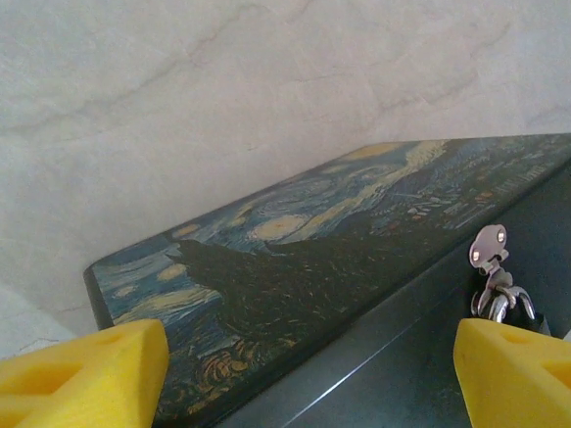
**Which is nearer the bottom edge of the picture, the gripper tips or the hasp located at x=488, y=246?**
the gripper tips

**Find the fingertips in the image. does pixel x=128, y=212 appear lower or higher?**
higher

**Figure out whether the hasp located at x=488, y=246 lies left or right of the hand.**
right

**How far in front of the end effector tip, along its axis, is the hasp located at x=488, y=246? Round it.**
~5 centimeters

